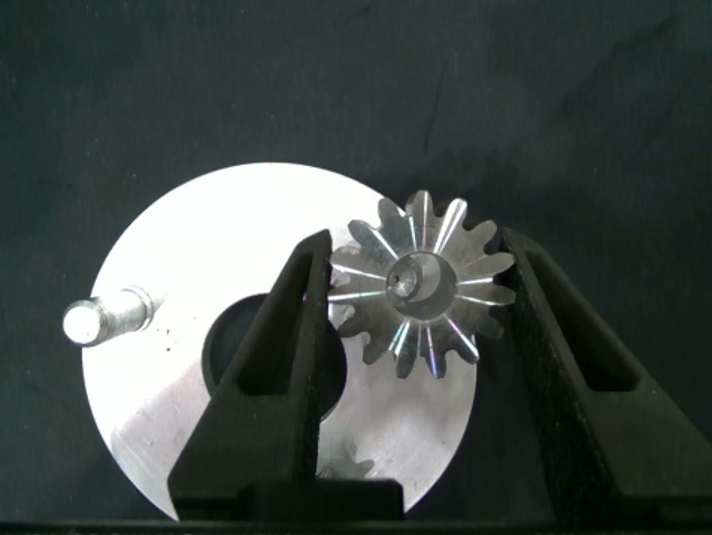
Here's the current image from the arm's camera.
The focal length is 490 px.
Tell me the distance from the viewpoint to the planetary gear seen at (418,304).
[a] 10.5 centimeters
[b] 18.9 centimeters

a

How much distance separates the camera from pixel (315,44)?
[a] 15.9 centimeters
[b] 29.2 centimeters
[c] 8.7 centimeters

a

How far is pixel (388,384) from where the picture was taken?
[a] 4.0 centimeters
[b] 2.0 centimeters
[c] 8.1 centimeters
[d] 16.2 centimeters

d

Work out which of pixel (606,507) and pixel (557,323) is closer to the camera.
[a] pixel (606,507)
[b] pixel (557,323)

a

